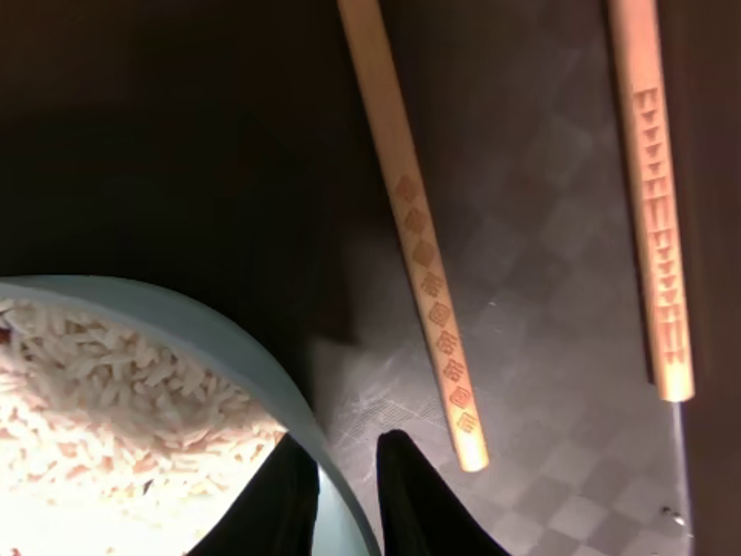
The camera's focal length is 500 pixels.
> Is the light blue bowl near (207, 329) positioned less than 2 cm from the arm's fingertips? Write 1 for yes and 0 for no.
0
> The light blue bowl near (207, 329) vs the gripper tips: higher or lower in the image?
higher
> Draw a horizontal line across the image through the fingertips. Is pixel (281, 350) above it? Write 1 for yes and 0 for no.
1
